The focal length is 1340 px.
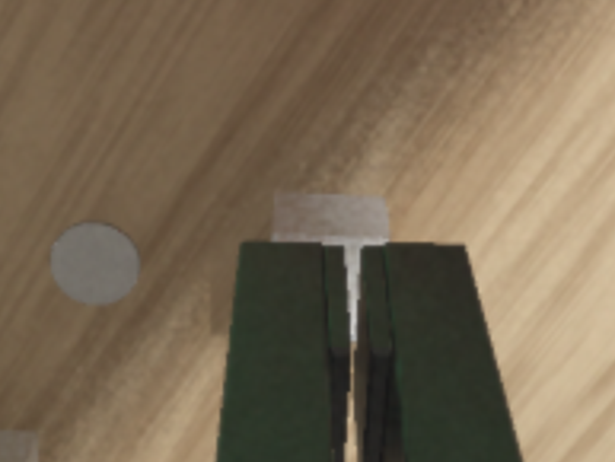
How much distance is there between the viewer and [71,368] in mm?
339

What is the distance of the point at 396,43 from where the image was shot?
304 millimetres

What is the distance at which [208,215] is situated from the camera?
321 mm

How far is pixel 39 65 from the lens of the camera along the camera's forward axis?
0.31 meters

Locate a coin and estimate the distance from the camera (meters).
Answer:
(94, 262), 0.324 meters

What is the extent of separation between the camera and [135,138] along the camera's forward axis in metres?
0.31

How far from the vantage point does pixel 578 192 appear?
1.048 ft
